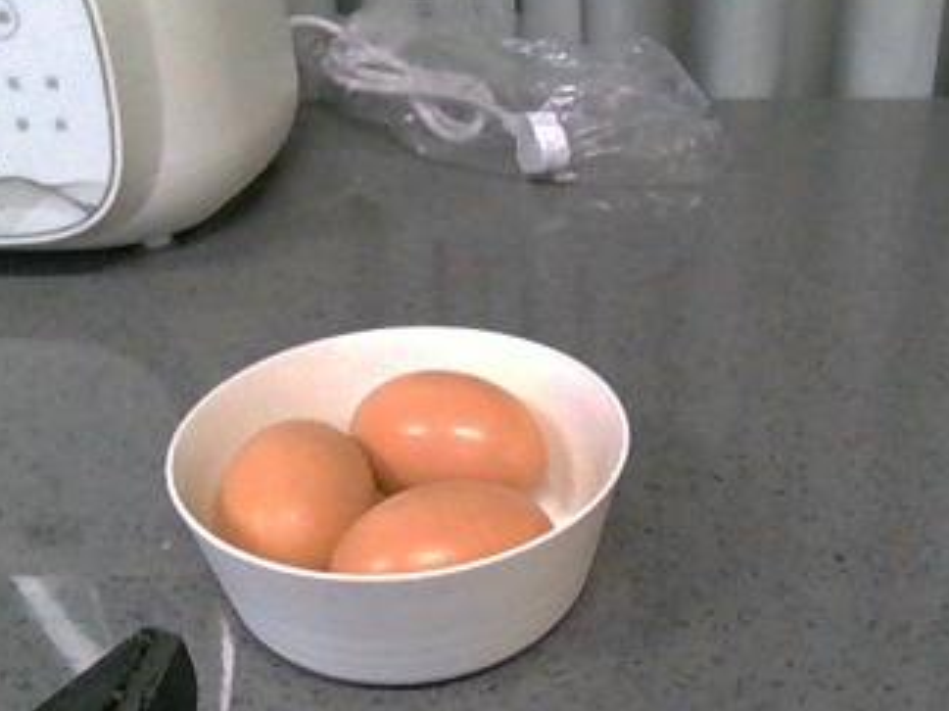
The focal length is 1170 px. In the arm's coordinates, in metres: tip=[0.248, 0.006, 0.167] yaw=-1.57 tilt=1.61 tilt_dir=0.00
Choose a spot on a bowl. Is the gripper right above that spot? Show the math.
Bowl: at (389, 621)
Spot straight below the gripper: below the picture
Gap right in the picture ≈ -0.048 m
Gap up in the picture ≈ 0.130 m
Picture right, in the arm's axes = (cos(yaw), sin(yaw)) = (cos(-1.57), sin(-1.57)) = (0.001, -1.000)
Picture up, in the arm's axes = (-sin(yaw), cos(yaw)) = (1.000, 0.001)
Move = gap right × picture right + gap up × picture up = -0.048 × (0.001, -1.000) + 0.130 × (1.000, 0.001) = (0.130, 0.048) m
Goal = tip + move = (0.248, 0.006) + (0.130, 0.048) = (0.378, 0.054) m
Distance to move = √(0.130² + 0.048²) = 0.139 m
Lined up (within 0.02 m)? 0.139 ≥ 0.02, so no
